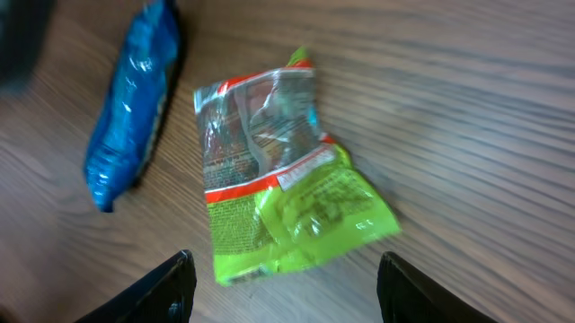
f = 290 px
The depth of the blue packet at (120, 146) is 9.6 inches.
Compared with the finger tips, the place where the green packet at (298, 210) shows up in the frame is higher.
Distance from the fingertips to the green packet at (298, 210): 4.0 inches.
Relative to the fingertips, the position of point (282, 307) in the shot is lower.
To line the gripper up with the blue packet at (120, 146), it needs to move 5.5 inches to the left.
